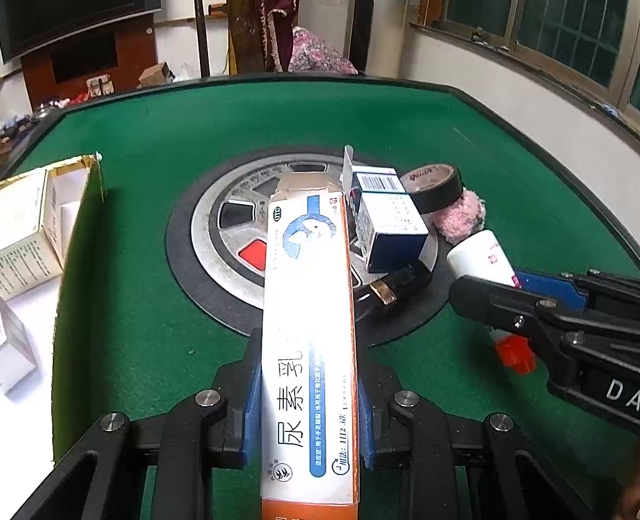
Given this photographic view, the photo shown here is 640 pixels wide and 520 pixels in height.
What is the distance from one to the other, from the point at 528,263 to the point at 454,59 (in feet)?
5.258

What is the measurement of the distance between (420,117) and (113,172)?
1.388 ft

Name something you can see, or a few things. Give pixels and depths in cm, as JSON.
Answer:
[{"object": "open tray", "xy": [71, 257], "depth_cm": 14.5}, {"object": "green table", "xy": [142, 299], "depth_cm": 17.6}]

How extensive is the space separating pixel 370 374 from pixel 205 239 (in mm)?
164

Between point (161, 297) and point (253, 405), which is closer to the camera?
point (253, 405)

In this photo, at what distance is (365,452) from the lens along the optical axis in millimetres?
72

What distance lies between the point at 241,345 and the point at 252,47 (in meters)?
1.218

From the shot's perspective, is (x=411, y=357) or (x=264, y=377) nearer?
(x=264, y=377)

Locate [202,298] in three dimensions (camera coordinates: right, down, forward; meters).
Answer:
(-0.070, 0.023, 0.181)

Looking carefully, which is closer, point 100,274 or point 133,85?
point 100,274

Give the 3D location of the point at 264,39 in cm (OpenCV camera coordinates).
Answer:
(-20.1, -85.4, 100.4)

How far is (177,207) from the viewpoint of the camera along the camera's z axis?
23.8 cm

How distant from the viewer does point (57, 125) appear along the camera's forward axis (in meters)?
0.380

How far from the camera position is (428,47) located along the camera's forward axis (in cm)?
147.5

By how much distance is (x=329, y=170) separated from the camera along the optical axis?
0.292m

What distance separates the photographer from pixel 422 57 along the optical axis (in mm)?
1564

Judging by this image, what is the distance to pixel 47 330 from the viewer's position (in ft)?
0.470

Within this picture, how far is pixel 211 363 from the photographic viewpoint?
15.4 cm
